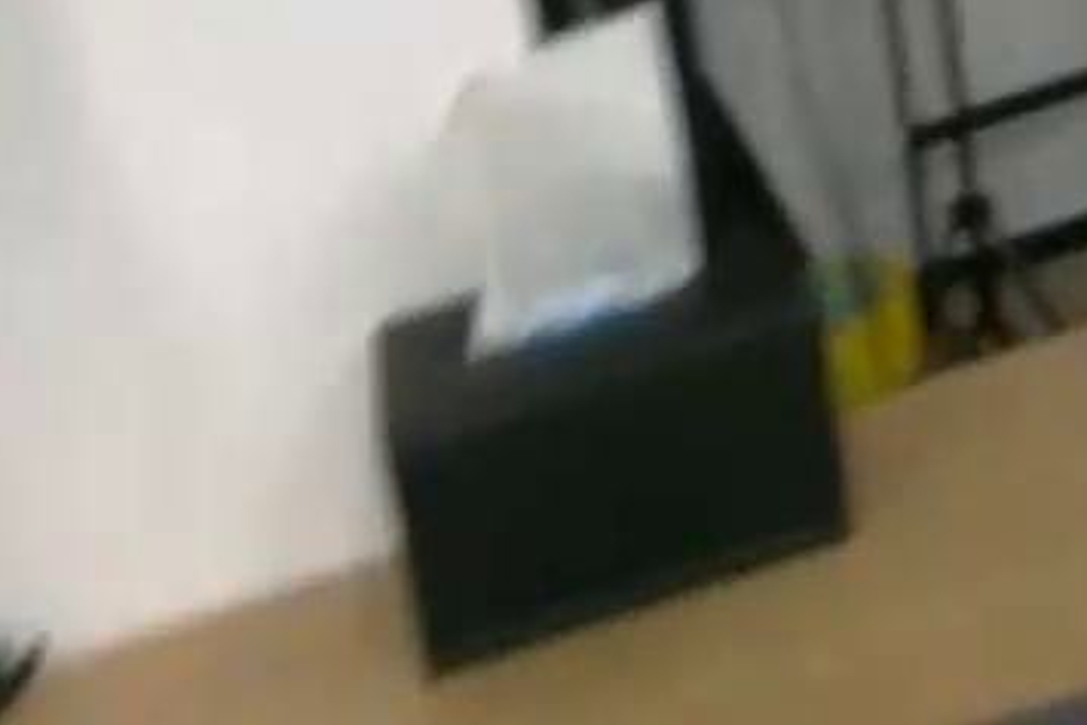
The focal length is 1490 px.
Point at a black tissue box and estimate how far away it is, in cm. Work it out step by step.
Pixel: (638, 457)
Edge pixels: (399, 495), (830, 413)
Span in the image = √((830 - 399)² + (495 - 413)²) = 439 px
True span ≈ 19.3 cm
Depth = focal length × true span / span in the image = 1490 × 19.3 / 439 = 65.5 cm
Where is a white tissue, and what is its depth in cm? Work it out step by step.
Pixel: (577, 151)
Edge pixels: (477, 191), (689, 162)
Span in the image = √((689 - 477)² + (191 - 162)²) = 214 px
True span ≈ 9.8 cm
Depth = focal length × true span / span in the image = 1490 × 9.8 / 214 = 68.2 cm
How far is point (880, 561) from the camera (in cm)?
65.6
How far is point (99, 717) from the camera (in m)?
0.729
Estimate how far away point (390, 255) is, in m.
0.763
